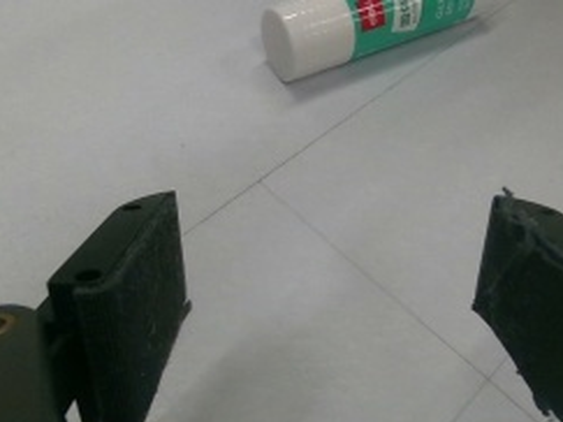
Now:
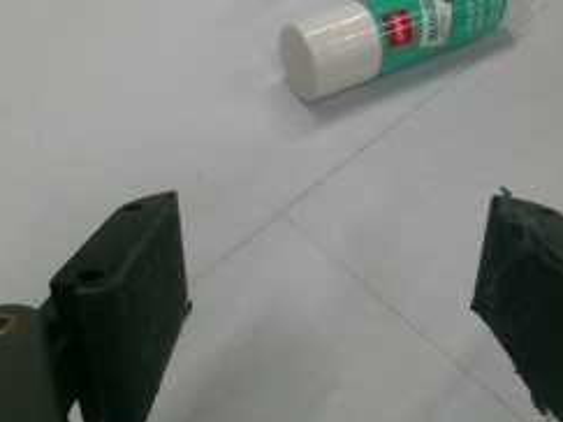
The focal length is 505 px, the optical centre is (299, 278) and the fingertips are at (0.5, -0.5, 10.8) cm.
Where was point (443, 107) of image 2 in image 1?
[415, 89]
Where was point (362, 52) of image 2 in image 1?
[336, 36]
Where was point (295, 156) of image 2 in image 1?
[273, 131]
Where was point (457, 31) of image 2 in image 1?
[428, 18]
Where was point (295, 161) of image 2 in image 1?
[273, 135]
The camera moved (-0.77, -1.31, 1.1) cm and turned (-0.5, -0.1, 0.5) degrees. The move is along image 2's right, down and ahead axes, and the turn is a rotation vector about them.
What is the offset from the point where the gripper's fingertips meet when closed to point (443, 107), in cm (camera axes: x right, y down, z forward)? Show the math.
In image 1: (415, 89)
Lens distortion: small
Without the rotation = (415, 89) rotated by (0.5, 0.1, -0.5) degrees = (415, 83)
Parallax in x = 415 − 443 = -28 px
Pixels from centre = 415 − 299 = 116 px
Depth = (focal length × move right − pixels from centre × move ahead) / parallax = (505 × (-0.77) − 116 × 1.1) / (-28) = (-388.85 − 127.6) / (-28) = -516.45 / (-28) = 18.4 cm
Right of the camera = (x − centre x) × depth / focal length = (443 − 299) × 18.4 / 505 = 5.2 cm
Down from the camera = (y − centre y) × depth / focal length = (107 − 278) × 18.4 / 505 = -6.2 cm
Offset = (right, down, depth) − fingertips = (5.2, -6.2, 18.4) − (0.5, -0.5, 10.8) = (4.7, -5.7, 7.6) cm
Between the fingers? no
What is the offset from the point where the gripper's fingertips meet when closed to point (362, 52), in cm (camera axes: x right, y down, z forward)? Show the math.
In image 1: (336, 36)
Lens distortion: small
Without the rotation = (336, 36) rotated by (0.5, 0.1, -0.5) degrees = (335, 30)
Parallax in x = 335 − 362 = -27 px
Pixels from centre = 335 − 299 = 36 px
Depth = (focal length × move right − pixels from centre × move ahead) / parallax = (505 × (-0.77) − 36 × 1.1) / (-27) = (-388.85 − 39.6) / (-27) = -428.45 / (-27) = 15.9 cm
Right of the camera = (x − centre x) × depth / focal length = (362 − 299) × 15.9 / 505 = 2.0 cm
Down from the camera = (y − centre y) × depth / focal length = (52 − 278) × 15.9 / 505 = -7.1 cm
Offset = (right, down, depth) − fingertips = (2.0, -7.1, 15.9) − (0.5, -0.5, 10.8) = (1.5, -6.6, 5.1) cm
Between the fingers? no
